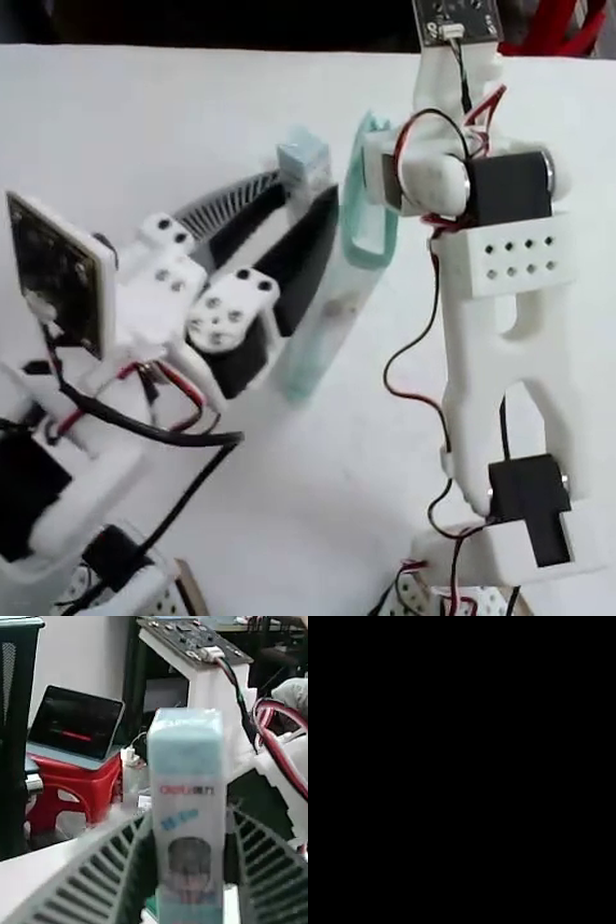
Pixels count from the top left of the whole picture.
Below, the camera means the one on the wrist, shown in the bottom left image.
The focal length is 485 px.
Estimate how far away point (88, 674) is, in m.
2.221
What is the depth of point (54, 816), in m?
1.350
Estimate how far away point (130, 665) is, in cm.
222.8
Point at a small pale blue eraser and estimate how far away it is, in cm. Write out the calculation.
Position in the image: (188, 823)
Edges: (154, 832), (224, 832)
Size in pixels = 224 - 154 = 70 px
Real size: about 1.7 cm
Depth = focal length * real size / size in pixels = 485 * 1.7 / 70 = 11.8 cm
